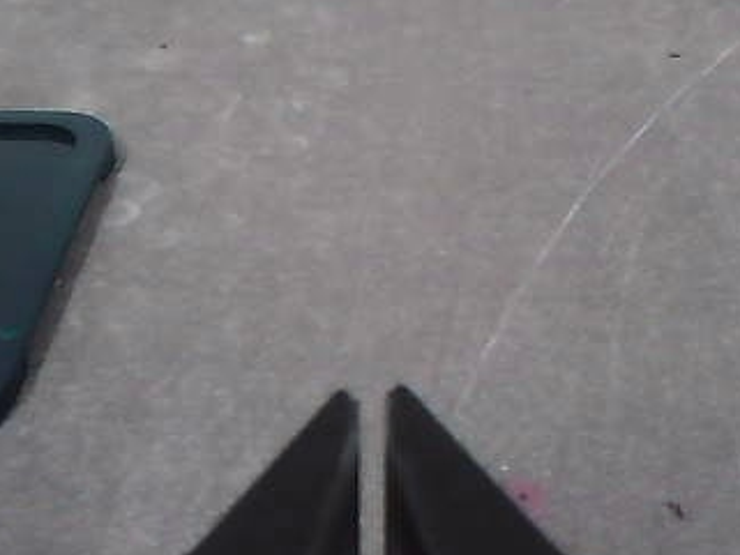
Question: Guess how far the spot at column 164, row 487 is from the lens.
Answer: 26.0 cm

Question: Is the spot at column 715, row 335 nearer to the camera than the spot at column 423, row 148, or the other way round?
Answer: The spot at column 715, row 335

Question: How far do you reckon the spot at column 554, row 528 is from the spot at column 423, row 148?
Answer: 17.0 cm

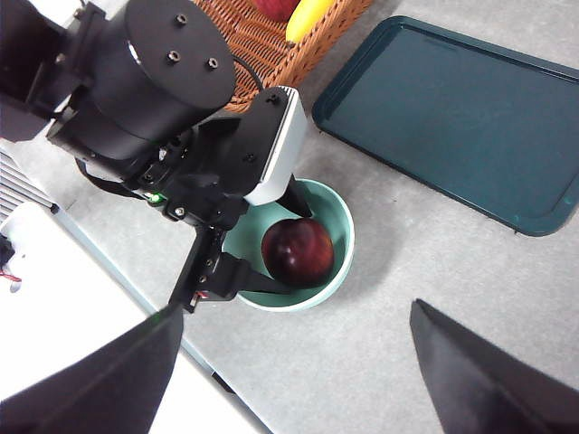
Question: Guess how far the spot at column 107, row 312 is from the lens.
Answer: 43.6 cm

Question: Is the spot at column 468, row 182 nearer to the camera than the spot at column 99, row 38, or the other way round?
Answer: The spot at column 99, row 38

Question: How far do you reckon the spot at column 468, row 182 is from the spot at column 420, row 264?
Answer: 8.6 cm

